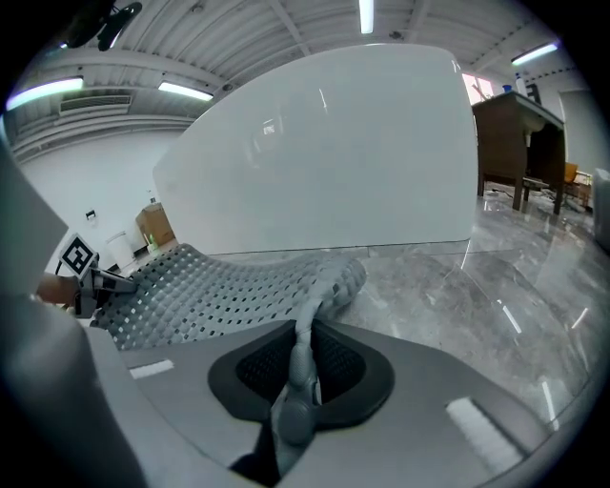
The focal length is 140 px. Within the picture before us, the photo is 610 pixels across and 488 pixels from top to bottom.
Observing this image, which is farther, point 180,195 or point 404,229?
point 180,195

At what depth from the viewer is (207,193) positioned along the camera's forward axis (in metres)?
0.467

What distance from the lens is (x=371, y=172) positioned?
31.0cm

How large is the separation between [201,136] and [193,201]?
266mm

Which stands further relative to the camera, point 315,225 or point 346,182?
point 315,225

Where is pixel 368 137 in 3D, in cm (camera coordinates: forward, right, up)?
(27.3, 14.4, 25.4)

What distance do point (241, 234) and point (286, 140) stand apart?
354 mm

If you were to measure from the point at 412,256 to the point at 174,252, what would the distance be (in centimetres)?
64.1

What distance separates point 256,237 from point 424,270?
1.636ft

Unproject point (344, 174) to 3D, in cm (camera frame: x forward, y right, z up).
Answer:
(33.0, 9.5, 17.9)

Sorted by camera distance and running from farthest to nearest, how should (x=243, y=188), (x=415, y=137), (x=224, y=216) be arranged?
(x=224, y=216)
(x=243, y=188)
(x=415, y=137)

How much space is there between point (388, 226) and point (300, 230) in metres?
0.252

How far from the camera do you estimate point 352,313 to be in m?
0.219

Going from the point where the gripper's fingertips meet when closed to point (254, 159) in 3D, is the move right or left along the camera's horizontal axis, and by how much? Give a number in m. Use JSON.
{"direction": "left", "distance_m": 0.141}

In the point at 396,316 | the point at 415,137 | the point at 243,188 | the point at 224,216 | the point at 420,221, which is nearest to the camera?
the point at 396,316

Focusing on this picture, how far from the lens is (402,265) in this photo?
29.1 centimetres

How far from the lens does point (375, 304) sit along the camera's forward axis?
0.727ft

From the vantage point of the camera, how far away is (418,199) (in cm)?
30.2

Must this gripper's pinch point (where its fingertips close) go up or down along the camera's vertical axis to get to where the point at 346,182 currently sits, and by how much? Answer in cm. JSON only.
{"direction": "up", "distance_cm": 21.5}

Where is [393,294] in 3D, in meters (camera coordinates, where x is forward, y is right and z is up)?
(0.228, 0.155, -0.085)

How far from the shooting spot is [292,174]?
1.196 feet

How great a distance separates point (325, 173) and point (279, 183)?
13.1 centimetres

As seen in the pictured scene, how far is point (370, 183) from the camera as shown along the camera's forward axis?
1.058ft

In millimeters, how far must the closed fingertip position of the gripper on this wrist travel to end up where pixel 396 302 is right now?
195

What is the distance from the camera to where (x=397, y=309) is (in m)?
0.199

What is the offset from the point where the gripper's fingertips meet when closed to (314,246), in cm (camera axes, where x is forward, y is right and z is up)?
(34.4, 3.2, 5.5)

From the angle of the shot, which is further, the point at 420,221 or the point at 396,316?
the point at 420,221
